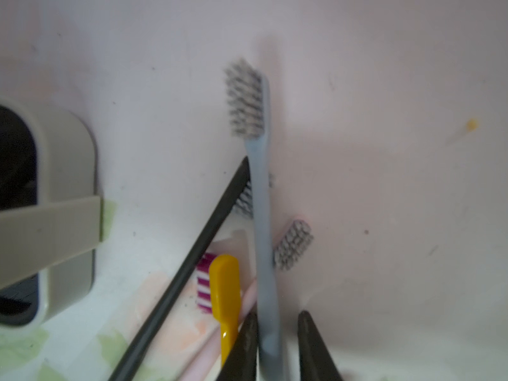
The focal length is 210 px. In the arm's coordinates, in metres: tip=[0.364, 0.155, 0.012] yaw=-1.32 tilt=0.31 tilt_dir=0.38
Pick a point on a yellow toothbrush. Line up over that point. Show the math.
Yellow toothbrush: pixel (224, 271)
Going straight down, the gripper lands at: (278, 321)
Error right in the image ≈ -0.022 m
Error up in the image ≈ 0.024 m
Image right, in the arm's axes = (cos(yaw), sin(yaw)) = (cos(-1.32), sin(-1.32)) = (0.248, -0.969)
Image up, in the arm's axes = (-sin(yaw), cos(yaw)) = (0.969, 0.248)
Move = error right × image right + error up × image up = -0.022 × (0.248, -0.969) + 0.024 × (0.969, 0.248) = (0.018, 0.027) m
New position = tip + move = (0.364, 0.155) + (0.018, 0.027) = (0.382, 0.182) m
Length of the move = √(0.018² + 0.027²) = 0.032 m
Already lined up (within 0.02 m)? 0.032 ≥ 0.02, so no
